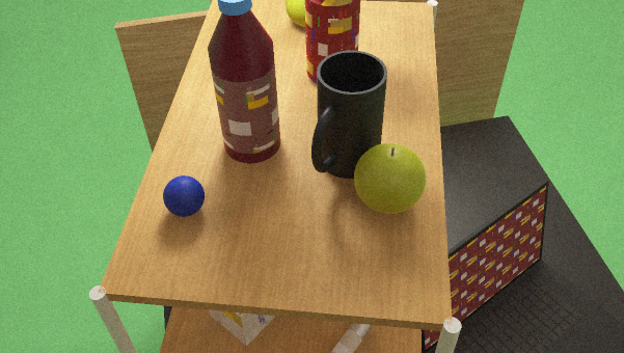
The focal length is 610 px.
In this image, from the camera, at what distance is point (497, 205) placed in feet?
4.680

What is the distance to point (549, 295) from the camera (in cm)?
125.2

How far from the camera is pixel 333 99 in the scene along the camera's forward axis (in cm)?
55.0

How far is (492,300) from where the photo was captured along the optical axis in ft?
4.093

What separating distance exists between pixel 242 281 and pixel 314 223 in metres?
0.091

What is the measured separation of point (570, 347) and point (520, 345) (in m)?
0.093

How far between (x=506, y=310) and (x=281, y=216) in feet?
2.608

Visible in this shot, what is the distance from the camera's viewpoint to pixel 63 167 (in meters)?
2.633

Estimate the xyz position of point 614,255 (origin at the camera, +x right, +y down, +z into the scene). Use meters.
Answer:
(1.115, 0.292, 2.287)

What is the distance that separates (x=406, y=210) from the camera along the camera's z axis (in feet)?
1.952

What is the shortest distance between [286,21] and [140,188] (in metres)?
0.328

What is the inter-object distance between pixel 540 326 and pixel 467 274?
203 mm

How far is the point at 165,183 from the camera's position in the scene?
2.046 ft

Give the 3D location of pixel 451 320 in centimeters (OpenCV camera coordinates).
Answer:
(11.6, 12.0, 51.6)

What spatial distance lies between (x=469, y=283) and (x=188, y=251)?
2.419ft

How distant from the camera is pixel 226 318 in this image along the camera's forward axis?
0.717 metres

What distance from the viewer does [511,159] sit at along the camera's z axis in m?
1.522

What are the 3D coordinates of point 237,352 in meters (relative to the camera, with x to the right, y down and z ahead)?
(-0.089, 0.209, 0.726)
